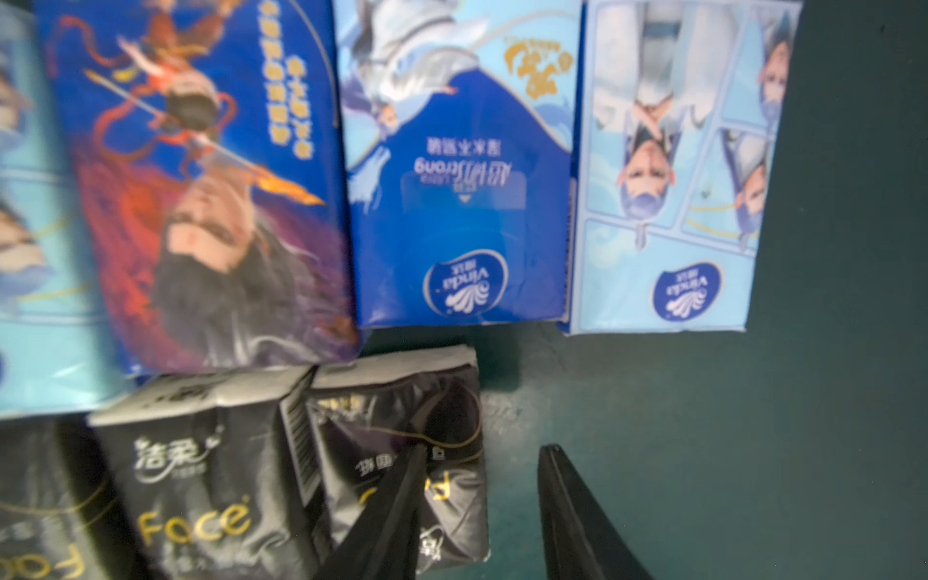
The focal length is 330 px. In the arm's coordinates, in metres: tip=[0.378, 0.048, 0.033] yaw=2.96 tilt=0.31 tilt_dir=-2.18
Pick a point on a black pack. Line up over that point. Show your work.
Black pack: pixel (394, 401)
Where the gripper would land: (470, 471)
Error right in the picture: about -0.021 m
Error up in the picture: about 0.024 m
Picture right, in the arm's axes = (cos(yaw), sin(yaw)) = (cos(2.96), sin(2.96)) = (-0.984, 0.181)
Picture up, in the arm's axes = (-sin(yaw), cos(yaw)) = (-0.181, -0.984)
Move = error right * picture right + error up * picture up = -0.021 * (-0.984, 0.181) + 0.024 * (-0.181, -0.984) = (0.016, -0.027) m
New position = tip + move = (0.378, 0.048) + (0.016, -0.027) = (0.394, 0.021) m
Distance to move = sqrt(0.016^2 + (-0.027)^2) = 0.031 m
Lined up before moving (within 0.02 m)? 0.031 >= 0.02, so no
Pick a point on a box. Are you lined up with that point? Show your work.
Box: pixel (459, 75)
Where the gripper would land: (470, 471)
Error right in the picture: about -0.004 m
Error up in the picture: about 0.096 m
Picture right, in the arm's axes = (cos(yaw), sin(yaw)) = (cos(2.96), sin(2.96)) = (-0.984, 0.181)
Picture up, in the arm's axes = (-sin(yaw), cos(yaw)) = (-0.181, -0.984)
Move = error right * picture right + error up * picture up = -0.004 * (-0.984, 0.181) + 0.096 * (-0.181, -0.984) = (-0.013, -0.095) m
New position = tip + move = (0.378, 0.048) + (-0.013, -0.095) = (0.365, -0.047) m
Distance to move = sqrt((-0.013)^2 + (-0.095)^2) = 0.096 m
Lined up (within 0.02 m)? 0.096 >= 0.02, so no
